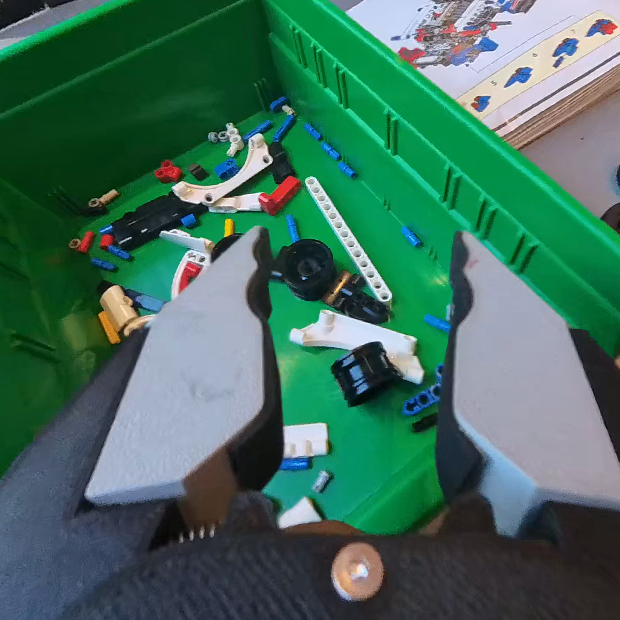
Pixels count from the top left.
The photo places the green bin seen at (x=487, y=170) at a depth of 6.6 in.
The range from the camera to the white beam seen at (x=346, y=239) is 10.2 in.
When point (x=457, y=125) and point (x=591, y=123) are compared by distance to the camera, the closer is point (x=457, y=125).
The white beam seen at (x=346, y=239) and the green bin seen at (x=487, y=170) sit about 4.2 in from each other.
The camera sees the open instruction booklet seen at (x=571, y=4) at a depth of 10.6 in.
